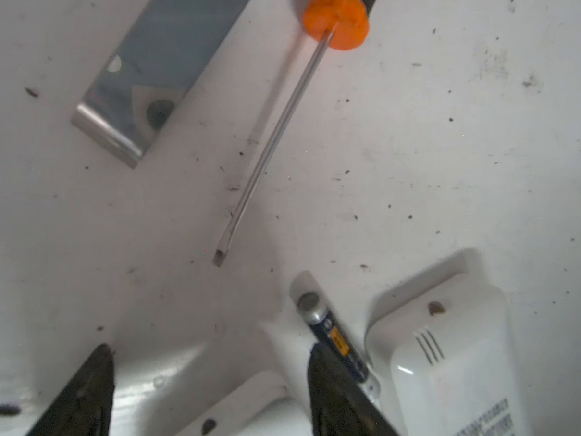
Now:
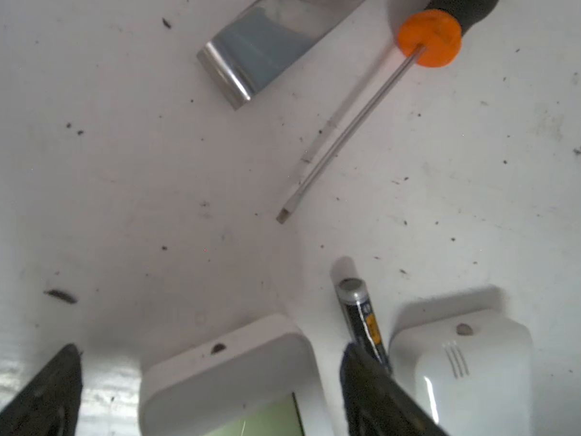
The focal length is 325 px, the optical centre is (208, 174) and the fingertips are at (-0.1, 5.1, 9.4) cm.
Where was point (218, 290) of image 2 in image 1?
[171, 349]
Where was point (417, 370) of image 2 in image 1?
[392, 364]
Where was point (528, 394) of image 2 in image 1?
[508, 352]
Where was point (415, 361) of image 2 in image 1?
[390, 356]
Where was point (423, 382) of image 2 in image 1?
[399, 373]
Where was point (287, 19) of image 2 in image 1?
[161, 56]
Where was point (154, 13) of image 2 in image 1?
[14, 85]
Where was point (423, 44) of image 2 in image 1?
[329, 30]
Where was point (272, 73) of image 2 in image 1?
[161, 117]
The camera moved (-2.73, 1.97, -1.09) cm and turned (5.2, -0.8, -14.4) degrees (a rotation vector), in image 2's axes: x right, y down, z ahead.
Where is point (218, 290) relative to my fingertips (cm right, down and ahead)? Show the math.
In image 1: (171, 349)
Lens distortion: small
Corrected for the turn = (171, 349) rotated by (-5.2, 0.8, 14.4) degrees = (125, 373)
Disparity in x = 125 - 218 = -93 px
Pixels from centre = 125 - 208 = -83 px
Depth = (focal length · move right - pixels from centre · move ahead) / disparity = (325 · (-2.73) - (-83) · (-1.09)) / (-93) = (-887.25 - 90.47) / (-93) = -977.72 / (-93) = 10.5 cm
Right of the camera ≈ 0.3 cm
Down from the camera ≈ 3.5 cm
Offset = (right, down, depth) - fingertips = (0.3, 3.5, 10.5) - (-0.1, 5.1, 9.4) = (0.4, -1.6, 1.1) cm
Would closing now pinch that exact spot? no
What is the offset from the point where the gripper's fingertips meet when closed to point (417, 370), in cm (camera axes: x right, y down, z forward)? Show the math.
In image 1: (392, 364)
Lens distortion: small
Corrected for the turn = (392, 364) rotated by (-5.2, 0.8, 14.4) degrees = (350, 452)
Disparity in y = 452 - 370 = 82 px
Pixels from centre = 452 - 174 = 278 px
Depth = (focal length · move down - pixels from centre · move ahead) / disparity = (325 · 1.97 - 278 · (-1.09)) / 82 = (640.25 - (-303.02)) / 82 = 943.27 / 82 = 11.5 cm
Right of the camera ≈ 7.4 cm
Down from the camera ≈ 6.5 cm
Offset = (right, down, depth) - fingertips = (7.4, 6.5, 11.5) - (-0.1, 5.1, 9.4) = (7.5, 1.4, 2.1) cm
Would closing now pinch that exact spot? no
